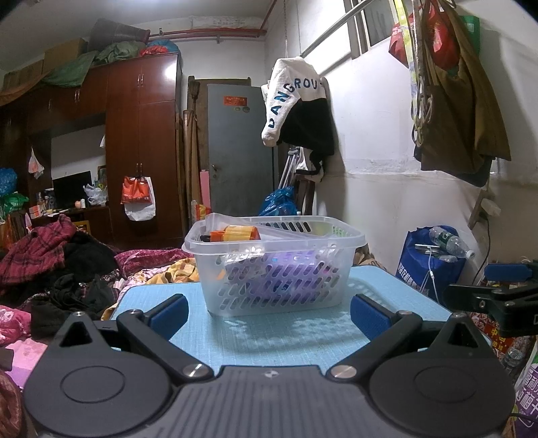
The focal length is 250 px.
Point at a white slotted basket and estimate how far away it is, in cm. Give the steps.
Position in the image: (301, 271)
Opposite edges: (197, 264), (350, 267)
Apparent span = √((350 - 197)² + (267 - 264)²) = 153 px
Physical span ≈ 24.8 cm
Distance = focal length · physical span / apparent span = 250 · 24.8 / 153 = 40.5 cm
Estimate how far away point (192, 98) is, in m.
2.654
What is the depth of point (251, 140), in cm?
278.6
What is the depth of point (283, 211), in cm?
183.0
